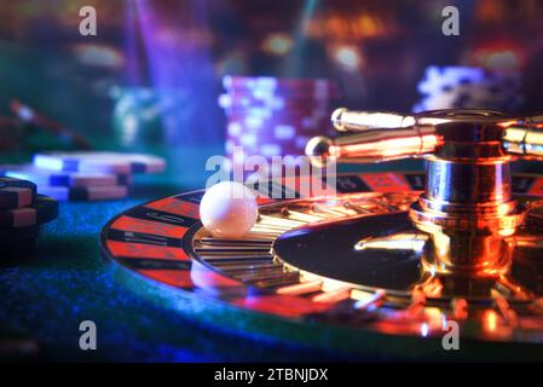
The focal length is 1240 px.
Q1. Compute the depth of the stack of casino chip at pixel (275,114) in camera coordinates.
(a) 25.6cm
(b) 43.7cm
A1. (b) 43.7cm

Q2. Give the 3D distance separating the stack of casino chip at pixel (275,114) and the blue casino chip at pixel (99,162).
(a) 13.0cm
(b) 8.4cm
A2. (b) 8.4cm

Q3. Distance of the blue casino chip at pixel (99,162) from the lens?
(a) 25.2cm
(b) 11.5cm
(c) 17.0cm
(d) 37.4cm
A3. (d) 37.4cm

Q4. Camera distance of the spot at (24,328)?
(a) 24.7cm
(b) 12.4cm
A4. (a) 24.7cm

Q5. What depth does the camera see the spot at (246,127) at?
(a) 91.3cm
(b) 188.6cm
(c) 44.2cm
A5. (c) 44.2cm

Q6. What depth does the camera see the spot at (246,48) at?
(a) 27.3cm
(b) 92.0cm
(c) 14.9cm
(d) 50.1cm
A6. (d) 50.1cm

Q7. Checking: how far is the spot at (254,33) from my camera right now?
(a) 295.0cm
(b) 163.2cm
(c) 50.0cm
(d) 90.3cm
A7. (c) 50.0cm

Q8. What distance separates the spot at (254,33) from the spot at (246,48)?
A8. 0.7cm.

